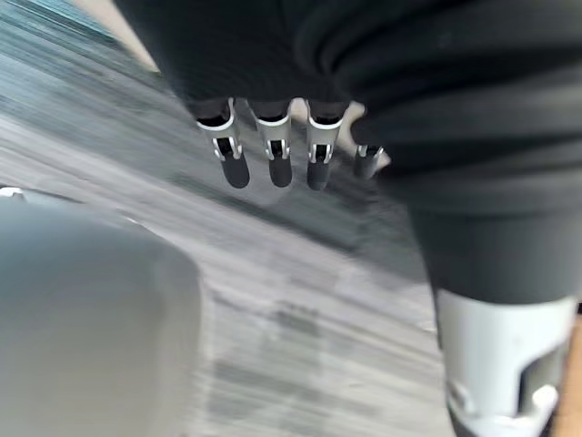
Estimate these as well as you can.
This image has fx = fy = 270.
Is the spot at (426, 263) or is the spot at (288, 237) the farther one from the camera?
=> the spot at (288, 237)
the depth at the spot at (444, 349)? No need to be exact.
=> 77 millimetres
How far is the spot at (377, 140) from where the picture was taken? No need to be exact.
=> 63 millimetres
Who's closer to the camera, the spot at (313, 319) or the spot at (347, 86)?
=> the spot at (347, 86)
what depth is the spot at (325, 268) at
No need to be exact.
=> 652 millimetres
